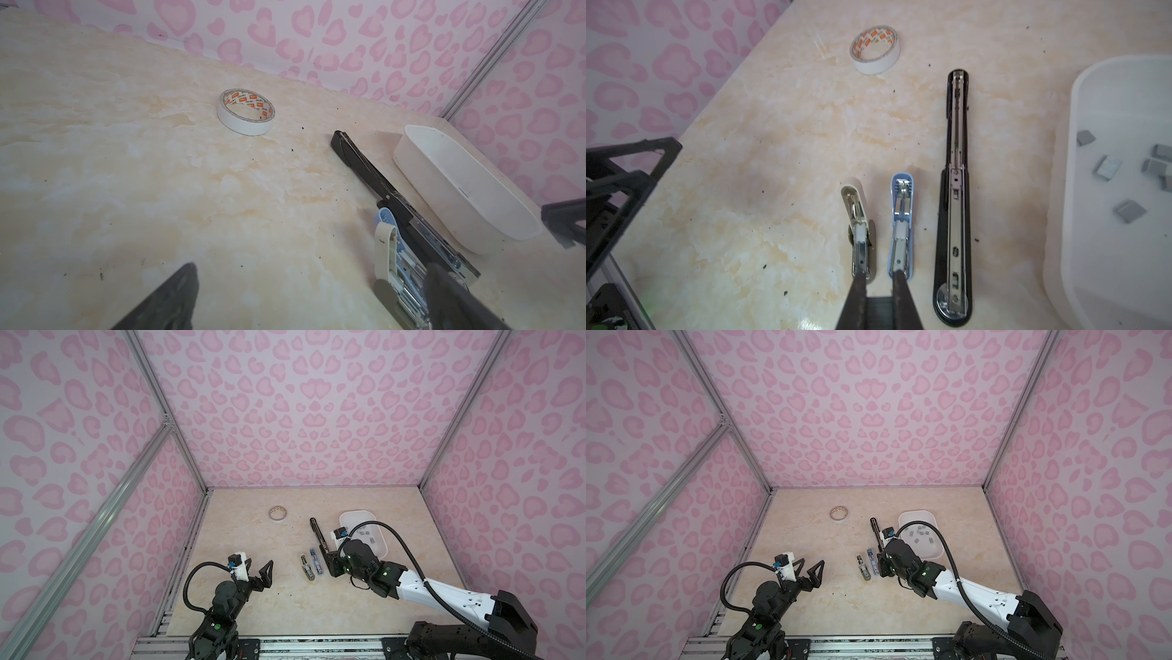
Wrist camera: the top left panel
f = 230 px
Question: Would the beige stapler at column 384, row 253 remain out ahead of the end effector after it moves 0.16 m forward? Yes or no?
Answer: No.

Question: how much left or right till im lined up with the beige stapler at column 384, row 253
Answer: Right 8.2 cm.

